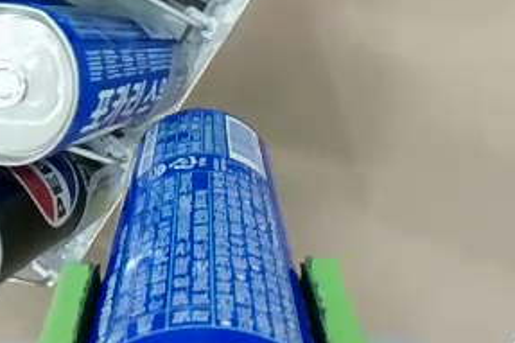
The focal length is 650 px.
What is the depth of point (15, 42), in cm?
19.7
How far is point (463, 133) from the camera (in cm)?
30.5
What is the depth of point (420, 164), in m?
0.311
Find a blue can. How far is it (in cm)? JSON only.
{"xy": [34, 78], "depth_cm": 19.8}
